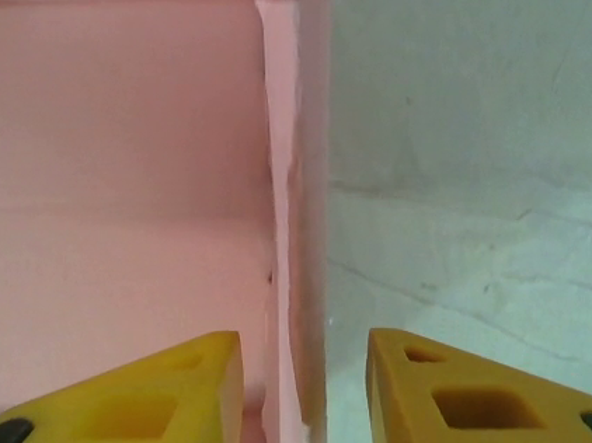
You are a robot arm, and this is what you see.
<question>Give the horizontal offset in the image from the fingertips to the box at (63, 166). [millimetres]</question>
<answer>From here, 49 millimetres left.</answer>
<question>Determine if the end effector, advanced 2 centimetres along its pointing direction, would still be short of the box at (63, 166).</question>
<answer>yes</answer>
